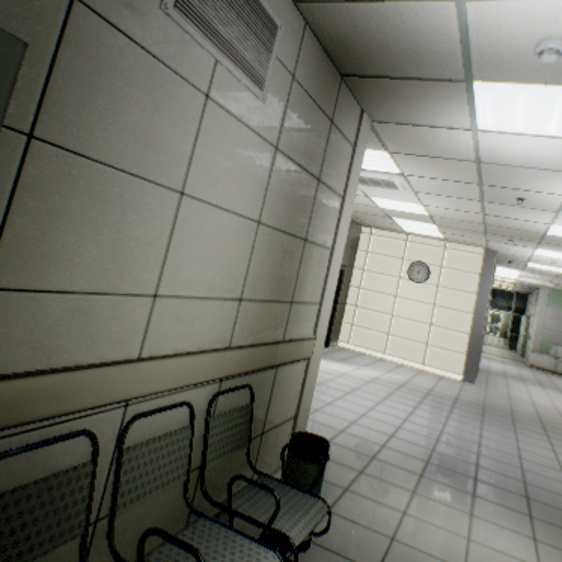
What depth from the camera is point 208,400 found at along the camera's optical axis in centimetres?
295

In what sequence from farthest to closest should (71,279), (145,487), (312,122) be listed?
(312,122), (145,487), (71,279)

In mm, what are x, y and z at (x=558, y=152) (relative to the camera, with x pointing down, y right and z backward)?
(-1187, 2561, -4202)

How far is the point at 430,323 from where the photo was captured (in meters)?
12.5

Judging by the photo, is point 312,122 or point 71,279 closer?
point 71,279

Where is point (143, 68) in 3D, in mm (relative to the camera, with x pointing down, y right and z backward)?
(-853, -548, -1841)

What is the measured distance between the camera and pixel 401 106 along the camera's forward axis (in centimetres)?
395

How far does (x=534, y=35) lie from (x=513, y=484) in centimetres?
476

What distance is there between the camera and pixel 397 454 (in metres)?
5.62

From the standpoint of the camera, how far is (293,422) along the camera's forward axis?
14.3ft

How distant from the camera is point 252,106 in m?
2.61

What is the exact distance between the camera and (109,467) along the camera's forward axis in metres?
2.29

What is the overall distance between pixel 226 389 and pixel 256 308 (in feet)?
1.86

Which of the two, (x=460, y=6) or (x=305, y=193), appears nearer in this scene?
(x=460, y=6)

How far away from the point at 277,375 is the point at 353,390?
15.5 ft

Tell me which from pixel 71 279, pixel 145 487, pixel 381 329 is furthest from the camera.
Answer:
pixel 381 329

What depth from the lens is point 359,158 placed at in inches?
174

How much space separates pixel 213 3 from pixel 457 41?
154 cm

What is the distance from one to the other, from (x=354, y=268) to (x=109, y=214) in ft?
38.6

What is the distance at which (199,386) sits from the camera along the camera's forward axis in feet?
9.26

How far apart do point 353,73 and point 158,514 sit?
3.13 metres

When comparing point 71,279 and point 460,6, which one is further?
point 460,6

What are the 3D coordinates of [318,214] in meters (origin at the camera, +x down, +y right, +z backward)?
(-0.56, 0.31, -3.87)
